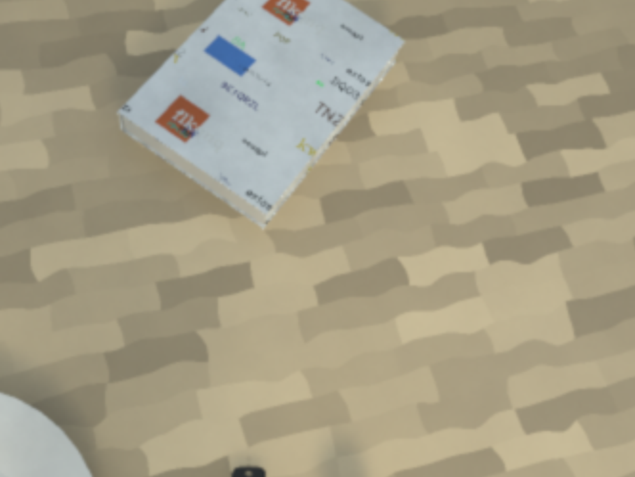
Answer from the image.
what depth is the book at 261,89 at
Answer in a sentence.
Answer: The distance from the camera to the book at 261,89 is 48.8 cm.
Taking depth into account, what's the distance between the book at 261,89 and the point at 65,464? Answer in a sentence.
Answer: A straight line from the book at 261,89 to the point at 65,464 would be 29.6 cm long.
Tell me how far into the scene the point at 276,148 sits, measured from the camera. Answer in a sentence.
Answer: From the lens, the point at 276,148 is about 47.0 cm away.
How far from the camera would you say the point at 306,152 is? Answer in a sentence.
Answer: The point at 306,152 appears at a camera distance of 47.3 cm.
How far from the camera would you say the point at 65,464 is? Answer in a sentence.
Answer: The point at 65,464 lies at roughly 36.9 cm from the camera.
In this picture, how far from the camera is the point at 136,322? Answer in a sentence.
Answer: The range from the camera to the point at 136,322 is 42.5 cm.
